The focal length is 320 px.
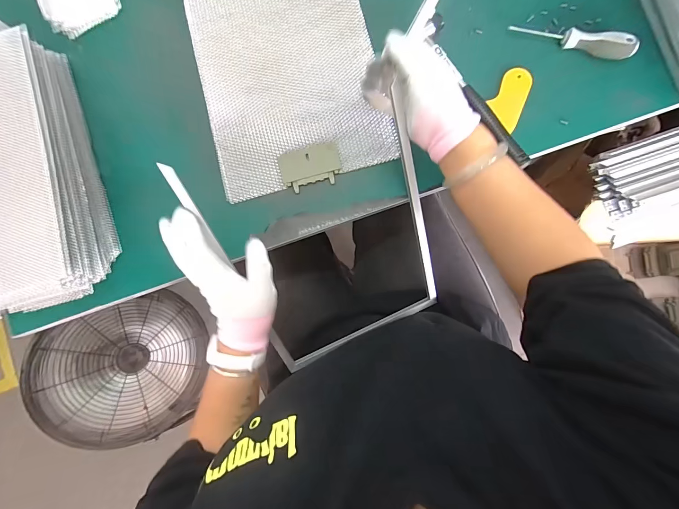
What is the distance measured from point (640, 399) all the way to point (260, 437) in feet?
0.88

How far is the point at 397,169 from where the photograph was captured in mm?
441

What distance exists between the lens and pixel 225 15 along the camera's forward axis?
18.69 inches

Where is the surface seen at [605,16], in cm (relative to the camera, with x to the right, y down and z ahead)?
(36.2, -32.5, 43.4)

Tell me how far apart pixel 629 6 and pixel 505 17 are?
153 mm

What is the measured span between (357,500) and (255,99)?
0.48 meters

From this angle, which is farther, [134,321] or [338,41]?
[134,321]

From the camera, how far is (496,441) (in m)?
0.22

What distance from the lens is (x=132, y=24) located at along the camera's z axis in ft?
1.64

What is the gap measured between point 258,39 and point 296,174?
0.21 meters

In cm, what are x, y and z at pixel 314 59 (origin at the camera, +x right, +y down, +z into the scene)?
(-3.6, -28.4, 46.5)

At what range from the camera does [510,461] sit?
20.6cm

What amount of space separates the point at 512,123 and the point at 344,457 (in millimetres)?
445

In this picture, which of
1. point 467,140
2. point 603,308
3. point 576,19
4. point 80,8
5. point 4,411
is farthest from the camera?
point 4,411

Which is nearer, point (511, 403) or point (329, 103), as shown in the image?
point (511, 403)

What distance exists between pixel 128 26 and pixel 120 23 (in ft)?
0.04

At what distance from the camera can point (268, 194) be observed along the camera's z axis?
45.5cm

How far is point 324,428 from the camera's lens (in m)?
0.26

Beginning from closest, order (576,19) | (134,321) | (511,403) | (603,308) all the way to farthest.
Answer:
(511,403) < (603,308) < (576,19) < (134,321)

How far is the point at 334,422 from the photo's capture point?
262 millimetres

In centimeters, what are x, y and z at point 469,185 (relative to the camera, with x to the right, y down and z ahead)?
(14.4, -7.7, 35.5)

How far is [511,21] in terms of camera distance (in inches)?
17.66

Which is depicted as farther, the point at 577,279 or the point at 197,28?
the point at 197,28
